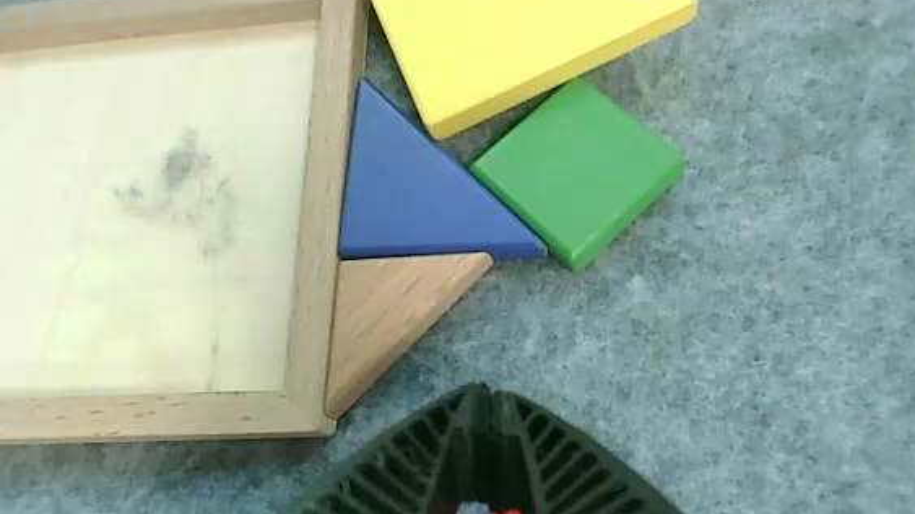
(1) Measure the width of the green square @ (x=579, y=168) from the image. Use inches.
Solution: 1.3 inches
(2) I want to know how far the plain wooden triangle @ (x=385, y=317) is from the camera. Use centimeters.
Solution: 15.8 centimeters
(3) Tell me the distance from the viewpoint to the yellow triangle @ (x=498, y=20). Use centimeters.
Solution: 17.1 centimeters
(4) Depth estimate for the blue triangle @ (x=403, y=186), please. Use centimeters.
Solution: 16.8 centimeters
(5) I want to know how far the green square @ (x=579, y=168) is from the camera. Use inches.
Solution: 6.4 inches
